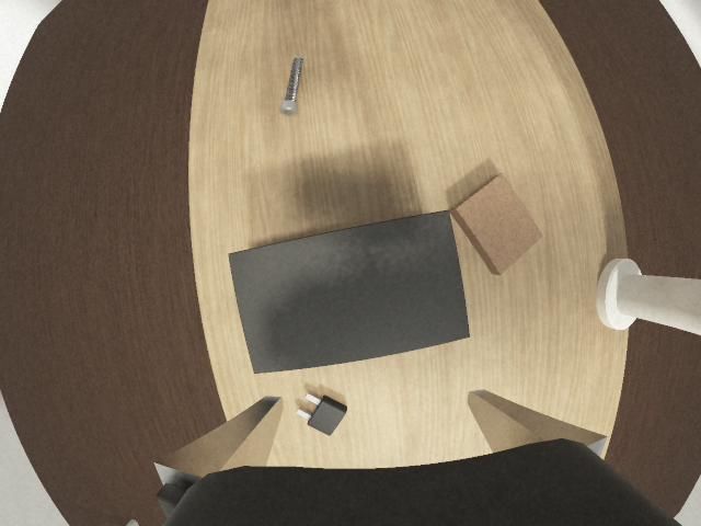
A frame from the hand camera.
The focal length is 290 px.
the charger L-R distance from jaws = left: 3.8 cm
closest to end effector among the box at <497, 225> and the bolt = the box
end effector tip to the box at <351, 294> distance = 9.1 cm
planar end effector move to the surface at <230, 140> = left: 14.4 cm, up: 18.8 cm
